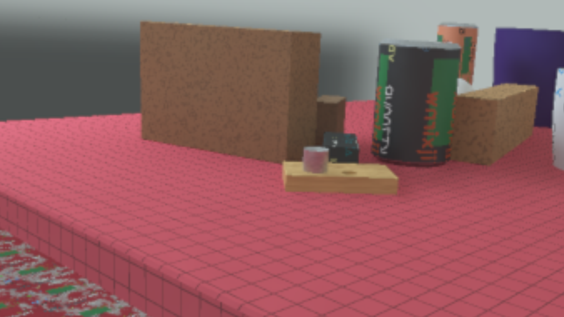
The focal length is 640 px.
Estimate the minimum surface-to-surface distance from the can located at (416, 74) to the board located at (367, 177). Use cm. About 5.9 cm.
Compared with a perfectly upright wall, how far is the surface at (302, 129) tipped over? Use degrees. About 0°.
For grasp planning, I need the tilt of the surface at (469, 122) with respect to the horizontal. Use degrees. About 90°.
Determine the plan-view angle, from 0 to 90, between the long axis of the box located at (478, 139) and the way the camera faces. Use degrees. About 30°.
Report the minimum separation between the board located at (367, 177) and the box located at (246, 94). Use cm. About 4.3 cm.
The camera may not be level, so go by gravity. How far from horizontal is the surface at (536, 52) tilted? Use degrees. About 87°.
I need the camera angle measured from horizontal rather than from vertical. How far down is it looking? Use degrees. About 11°.
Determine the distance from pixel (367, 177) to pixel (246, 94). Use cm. About 15.2 cm.
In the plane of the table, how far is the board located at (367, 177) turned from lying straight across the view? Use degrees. About 2°.
